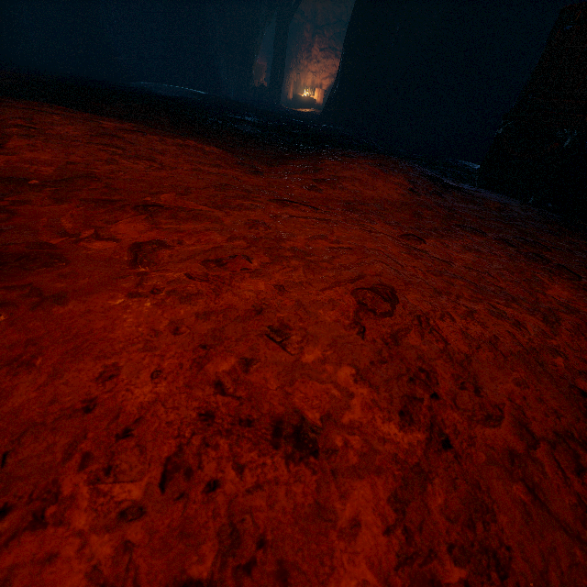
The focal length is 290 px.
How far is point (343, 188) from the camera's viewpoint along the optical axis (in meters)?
2.26

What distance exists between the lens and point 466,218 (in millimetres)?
2260

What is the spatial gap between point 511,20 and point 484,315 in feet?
27.6

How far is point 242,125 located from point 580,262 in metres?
4.34

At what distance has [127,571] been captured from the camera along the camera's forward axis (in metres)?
0.33

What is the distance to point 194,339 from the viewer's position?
690mm

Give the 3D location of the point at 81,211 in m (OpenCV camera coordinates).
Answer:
(-0.86, -0.33, 1.19)

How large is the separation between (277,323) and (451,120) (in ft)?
27.4

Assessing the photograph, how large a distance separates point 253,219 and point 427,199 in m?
1.67

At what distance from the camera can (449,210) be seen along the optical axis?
93.1 inches

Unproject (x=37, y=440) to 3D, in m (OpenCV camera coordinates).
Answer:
(-0.40, 0.23, 0.45)

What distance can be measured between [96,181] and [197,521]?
164 cm

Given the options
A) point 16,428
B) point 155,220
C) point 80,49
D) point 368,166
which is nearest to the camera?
point 16,428

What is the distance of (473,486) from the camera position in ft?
1.66

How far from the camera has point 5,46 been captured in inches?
272

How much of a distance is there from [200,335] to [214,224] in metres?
0.69

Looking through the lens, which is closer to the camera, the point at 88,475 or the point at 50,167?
the point at 88,475

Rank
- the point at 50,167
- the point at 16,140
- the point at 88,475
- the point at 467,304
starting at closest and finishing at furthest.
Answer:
the point at 88,475 → the point at 467,304 → the point at 50,167 → the point at 16,140

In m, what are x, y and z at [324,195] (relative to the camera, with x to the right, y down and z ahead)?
(0.22, -0.71, 2.13)

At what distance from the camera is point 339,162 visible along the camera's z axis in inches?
111

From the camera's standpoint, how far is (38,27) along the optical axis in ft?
24.4

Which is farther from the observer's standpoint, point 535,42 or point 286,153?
point 535,42
